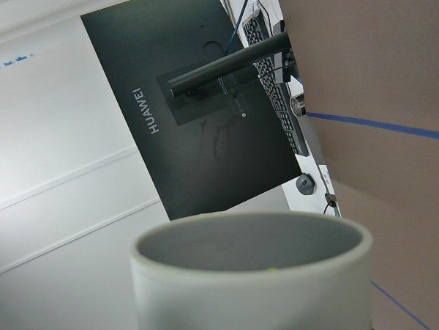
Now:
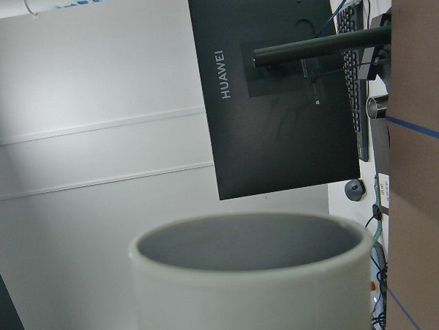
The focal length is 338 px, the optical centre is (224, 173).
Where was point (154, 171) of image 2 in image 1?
[113, 217]
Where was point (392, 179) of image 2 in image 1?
[329, 168]
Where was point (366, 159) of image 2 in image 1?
[307, 153]
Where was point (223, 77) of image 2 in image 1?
[147, 113]
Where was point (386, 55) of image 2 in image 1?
[293, 57]
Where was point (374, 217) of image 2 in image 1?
[329, 205]
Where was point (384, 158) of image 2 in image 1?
[318, 150]
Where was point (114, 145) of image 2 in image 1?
[64, 203]
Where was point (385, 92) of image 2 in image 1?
[302, 90]
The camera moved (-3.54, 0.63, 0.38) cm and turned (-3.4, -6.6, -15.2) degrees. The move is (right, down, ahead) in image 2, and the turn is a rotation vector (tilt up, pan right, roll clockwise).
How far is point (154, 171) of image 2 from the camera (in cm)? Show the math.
Same point in image 1: (113, 217)
Lens distortion: small
With the camera's turn undone = (113, 217) rotated by (3.4, 6.6, 15.2) degrees = (150, 171)
Parallax in x = 150 - 154 = -4 px, too small to triangulate
Depth ≈ 258.7 cm
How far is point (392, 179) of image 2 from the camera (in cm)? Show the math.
Same point in image 1: (329, 168)
Lens distortion: small
With the camera's turn undone = (329, 168) rotated by (3.4, 6.6, 15.2) degrees = (373, 182)
Parallax in x = 373 - 392 = -19 px
Pixels from centre = 373 - 224 = 149 px
Depth = (focal length · move right - pixels from centre · move ahead) / parallax = (338 · (-3.54) - 149 · 0.38) / (-19) = (-1196.52 - 56.62) / (-19) = -1253.14 / (-19) = 66.0 cm
